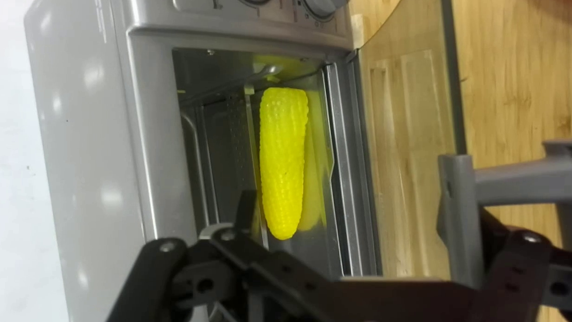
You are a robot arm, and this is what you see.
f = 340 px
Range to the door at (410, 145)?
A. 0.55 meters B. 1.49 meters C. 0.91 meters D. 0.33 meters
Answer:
D
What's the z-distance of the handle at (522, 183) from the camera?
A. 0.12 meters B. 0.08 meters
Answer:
A
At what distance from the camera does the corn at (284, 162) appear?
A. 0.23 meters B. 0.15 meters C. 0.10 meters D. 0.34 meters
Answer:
D
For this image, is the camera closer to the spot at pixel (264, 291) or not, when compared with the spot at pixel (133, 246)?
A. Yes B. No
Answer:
A
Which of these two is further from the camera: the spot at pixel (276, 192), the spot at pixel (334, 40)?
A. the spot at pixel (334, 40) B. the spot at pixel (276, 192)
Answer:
B
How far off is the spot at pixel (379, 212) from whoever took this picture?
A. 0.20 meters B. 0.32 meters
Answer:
B
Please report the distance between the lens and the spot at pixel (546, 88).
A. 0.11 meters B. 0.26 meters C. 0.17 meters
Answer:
B
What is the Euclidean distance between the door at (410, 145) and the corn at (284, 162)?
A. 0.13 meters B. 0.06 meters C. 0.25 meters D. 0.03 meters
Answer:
A
